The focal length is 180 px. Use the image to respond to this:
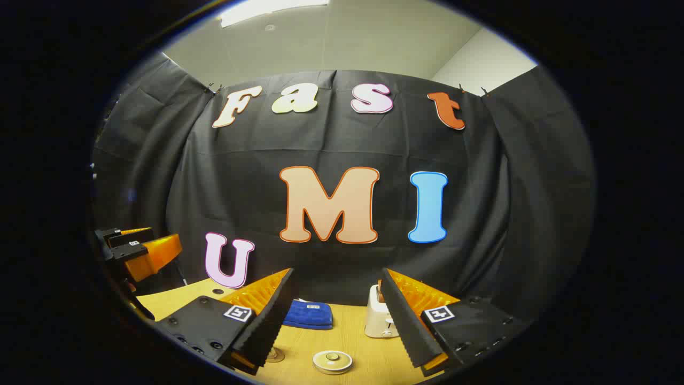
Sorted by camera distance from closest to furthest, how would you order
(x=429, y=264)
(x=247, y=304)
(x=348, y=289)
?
(x=247, y=304) → (x=429, y=264) → (x=348, y=289)

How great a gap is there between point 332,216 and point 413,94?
0.804 meters

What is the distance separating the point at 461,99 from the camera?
26.40 inches

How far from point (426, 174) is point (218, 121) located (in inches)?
43.51

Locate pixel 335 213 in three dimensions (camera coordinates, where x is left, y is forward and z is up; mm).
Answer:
(28, 633, -68)

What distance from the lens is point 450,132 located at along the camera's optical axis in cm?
63.4

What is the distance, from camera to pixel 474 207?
1.809 ft

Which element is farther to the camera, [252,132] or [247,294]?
[252,132]

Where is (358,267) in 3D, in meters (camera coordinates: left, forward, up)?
(-0.060, 0.616, -0.306)

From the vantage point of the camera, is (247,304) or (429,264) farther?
(429,264)

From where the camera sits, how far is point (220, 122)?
2.255 ft

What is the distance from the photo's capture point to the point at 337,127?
677mm

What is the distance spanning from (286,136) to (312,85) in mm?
375

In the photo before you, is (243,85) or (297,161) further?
(243,85)

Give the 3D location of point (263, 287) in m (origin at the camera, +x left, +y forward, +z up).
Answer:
(0.059, 0.101, -0.076)

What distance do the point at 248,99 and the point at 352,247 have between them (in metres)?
1.024

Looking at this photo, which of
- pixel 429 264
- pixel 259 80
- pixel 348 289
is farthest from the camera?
pixel 259 80

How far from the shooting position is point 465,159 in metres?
0.603

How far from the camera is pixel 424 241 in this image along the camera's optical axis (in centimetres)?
57.4

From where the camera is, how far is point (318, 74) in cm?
72.3

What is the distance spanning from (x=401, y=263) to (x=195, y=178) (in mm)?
1039

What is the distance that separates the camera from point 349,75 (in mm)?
736

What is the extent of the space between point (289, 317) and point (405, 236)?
541mm
